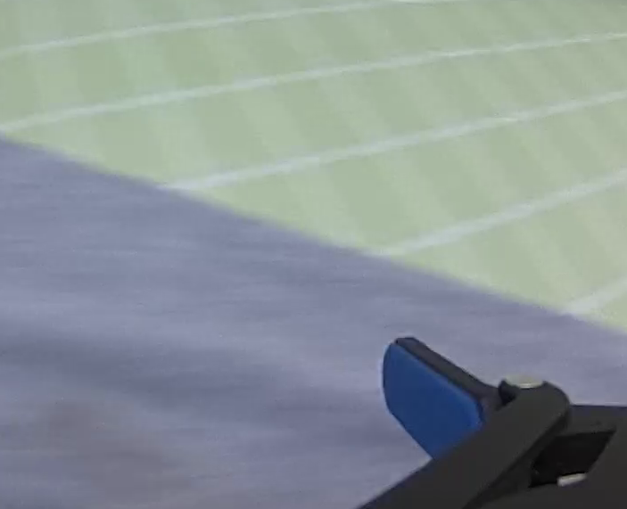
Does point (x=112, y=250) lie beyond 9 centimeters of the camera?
Yes.
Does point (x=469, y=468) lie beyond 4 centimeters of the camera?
Yes.
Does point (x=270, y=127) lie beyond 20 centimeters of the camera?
Yes.
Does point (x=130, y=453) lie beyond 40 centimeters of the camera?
No.
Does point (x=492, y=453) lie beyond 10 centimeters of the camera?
No.
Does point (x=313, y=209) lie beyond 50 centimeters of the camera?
No.
